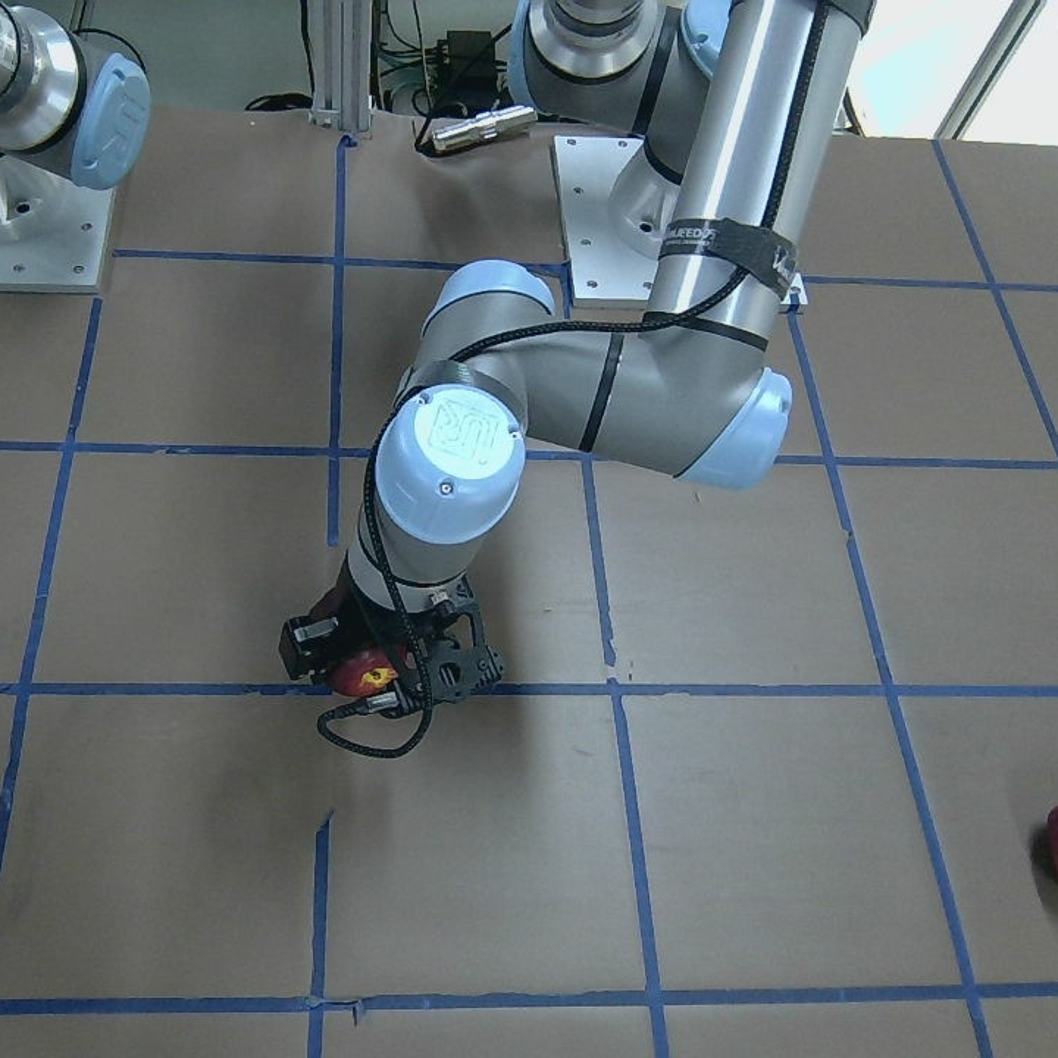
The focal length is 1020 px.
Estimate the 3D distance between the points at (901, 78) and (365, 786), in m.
2.579
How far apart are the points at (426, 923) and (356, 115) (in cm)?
87.7
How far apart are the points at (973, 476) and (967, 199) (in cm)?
40.6
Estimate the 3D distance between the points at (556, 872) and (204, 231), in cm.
74.5
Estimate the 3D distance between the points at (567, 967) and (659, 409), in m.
0.422
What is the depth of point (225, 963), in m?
0.742
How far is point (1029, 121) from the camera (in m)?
2.547
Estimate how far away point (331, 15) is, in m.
1.076
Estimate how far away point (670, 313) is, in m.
0.588
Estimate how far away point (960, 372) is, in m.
1.054
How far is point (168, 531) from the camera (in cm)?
92.2
